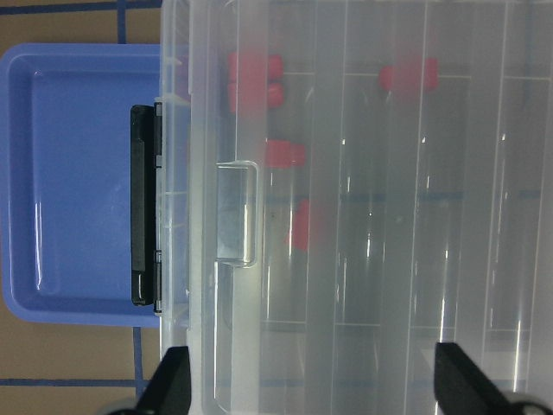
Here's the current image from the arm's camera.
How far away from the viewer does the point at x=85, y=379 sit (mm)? 515
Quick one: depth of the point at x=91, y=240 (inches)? 19.6
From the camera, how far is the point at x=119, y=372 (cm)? 51.2
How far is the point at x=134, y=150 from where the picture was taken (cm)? 33.8
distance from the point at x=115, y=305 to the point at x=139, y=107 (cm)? 27.5
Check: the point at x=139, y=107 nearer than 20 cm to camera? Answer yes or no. no
